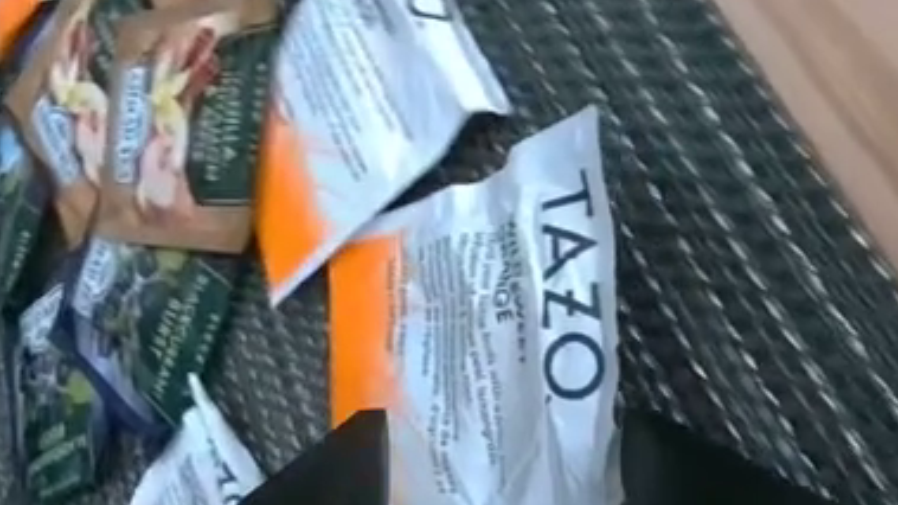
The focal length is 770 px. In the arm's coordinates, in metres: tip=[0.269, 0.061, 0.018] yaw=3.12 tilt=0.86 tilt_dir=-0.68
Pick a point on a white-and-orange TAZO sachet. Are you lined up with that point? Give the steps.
White-and-orange TAZO sachet: pixel (489, 375)
Spot straight below the gripper: (596, 433)
Gap right in the picture ~ -0.023 m
Gap up in the picture ~ 0.011 m
Picture right, in the arm's axes = (cos(yaw), sin(yaw)) = (cos(3.12), sin(3.12)) = (-1.000, 0.022)
Picture up, in the arm's axes = (-sin(yaw), cos(yaw)) = (-0.022, -1.000)
Move = gap right * picture right + gap up * picture up = -0.023 * (-1.000, 0.022) + 0.011 * (-0.022, -1.000) = (0.023, -0.012) m
Target = tip + move = (0.269, 0.061) + (0.023, -0.012) = (0.292, 0.049) m
Distance to move = sqrt(0.023**2 + (-0.012)**2) = 0.026 m
Lined up (within 0.02 m)? 0.026 >= 0.02, so no
